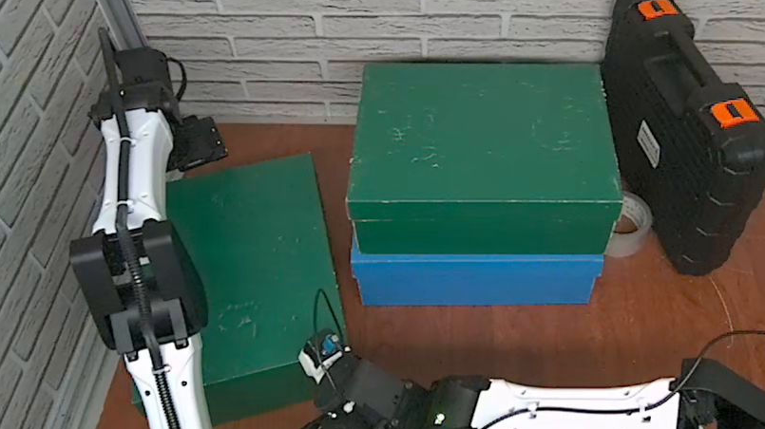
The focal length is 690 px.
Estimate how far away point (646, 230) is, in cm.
104.2
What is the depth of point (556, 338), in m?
0.971
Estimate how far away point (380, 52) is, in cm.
116.1
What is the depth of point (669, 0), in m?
1.017
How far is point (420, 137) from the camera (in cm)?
89.7
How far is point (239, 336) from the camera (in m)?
0.843
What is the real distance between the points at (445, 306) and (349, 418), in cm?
38.2
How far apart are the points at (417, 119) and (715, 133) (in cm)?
37.9
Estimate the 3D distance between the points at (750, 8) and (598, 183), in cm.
47.9
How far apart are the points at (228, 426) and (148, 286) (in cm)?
29.6
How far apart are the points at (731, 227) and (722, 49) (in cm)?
37.2
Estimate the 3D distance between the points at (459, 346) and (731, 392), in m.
0.506
